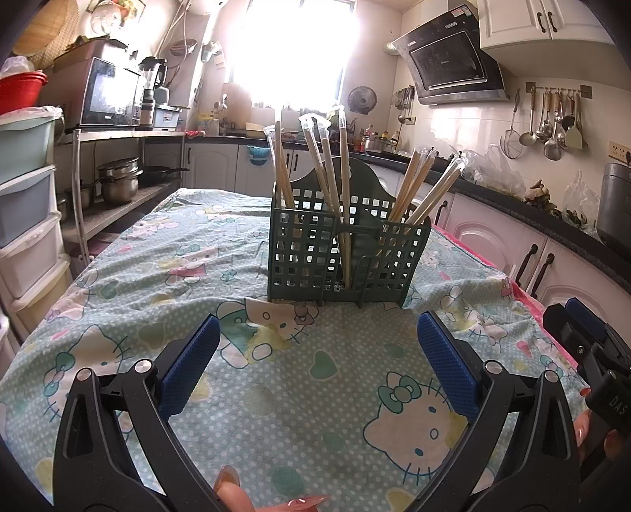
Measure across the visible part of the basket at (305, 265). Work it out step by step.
True size ≈ 17.5 cm
Opposite edges: (346, 301), (354, 158)
Size in pixels = √((354 - 346)² + (301 - 158)²) = 143 px
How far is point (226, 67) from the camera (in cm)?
171.1
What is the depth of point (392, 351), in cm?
21.6
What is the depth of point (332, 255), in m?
0.254
